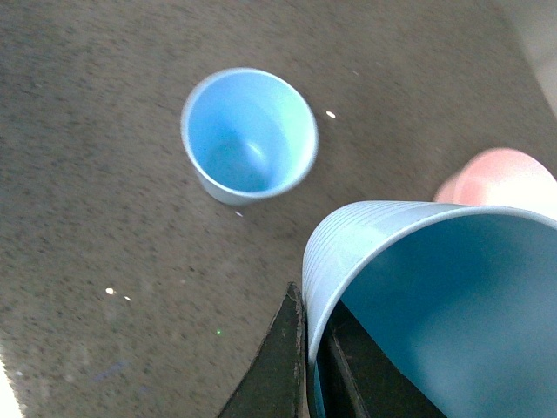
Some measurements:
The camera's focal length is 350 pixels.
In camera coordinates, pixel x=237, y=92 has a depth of 0.21 meters.
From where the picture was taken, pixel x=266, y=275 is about 0.27 meters away.
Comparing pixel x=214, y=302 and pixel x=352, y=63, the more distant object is pixel x=352, y=63.
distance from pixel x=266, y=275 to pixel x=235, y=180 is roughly 0.08 meters
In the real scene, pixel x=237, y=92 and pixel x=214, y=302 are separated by 0.15 meters, point to point.
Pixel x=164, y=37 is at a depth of 0.28 meters.
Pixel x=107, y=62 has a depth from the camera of 0.26 meters.
